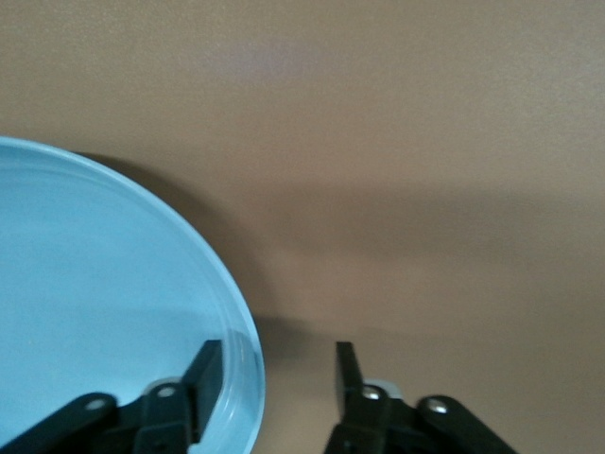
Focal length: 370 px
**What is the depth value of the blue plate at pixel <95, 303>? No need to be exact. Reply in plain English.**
The depth at the blue plate at pixel <95, 303> is 17 cm.

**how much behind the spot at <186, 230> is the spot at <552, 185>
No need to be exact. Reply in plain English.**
The front-to-back separation from the spot at <186, 230> back to the spot at <552, 185> is 2 cm.

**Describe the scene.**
A light blue, round dish sits at the left on a plain tan surface, partly out of frame. Two black gripper fingers with metal screws reach in from the bottom edge, one of them in front of the dish. Soft shadows fall across the surface to the right.

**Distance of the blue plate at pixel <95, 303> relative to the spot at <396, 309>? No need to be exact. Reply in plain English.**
The straight-line distance between the spot at <396, 309> and the blue plate at pixel <95, 303> is 14 cm.

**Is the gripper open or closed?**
Open.

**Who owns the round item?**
The photo can't tell.

